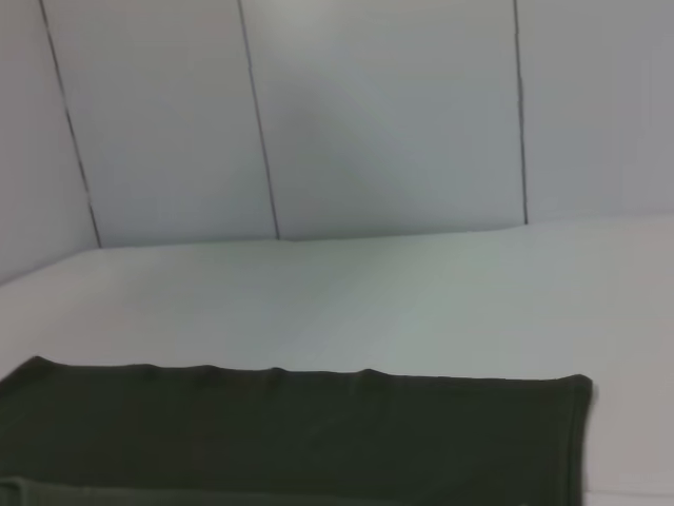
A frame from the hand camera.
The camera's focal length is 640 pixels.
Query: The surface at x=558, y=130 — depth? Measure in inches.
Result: 33.4
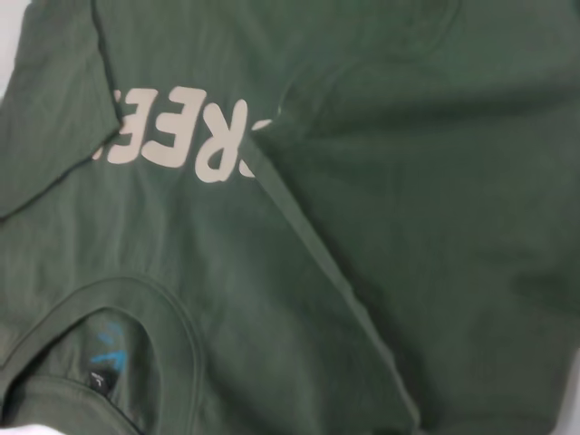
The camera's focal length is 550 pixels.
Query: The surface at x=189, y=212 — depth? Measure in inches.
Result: 12.8
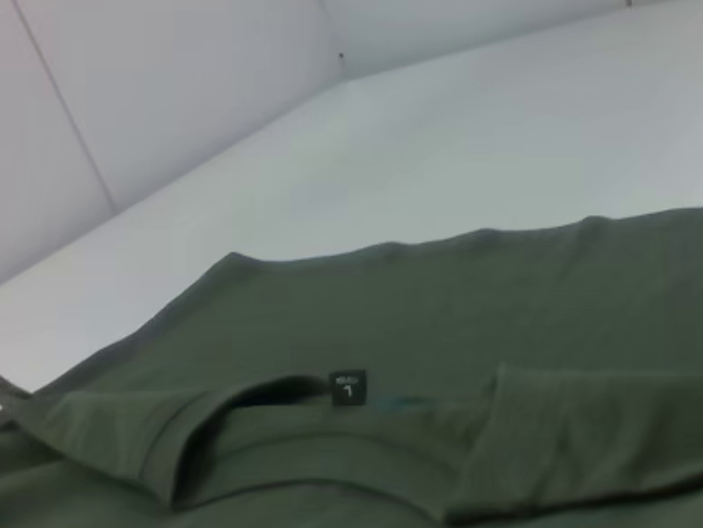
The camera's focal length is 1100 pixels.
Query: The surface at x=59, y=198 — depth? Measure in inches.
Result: 42.2
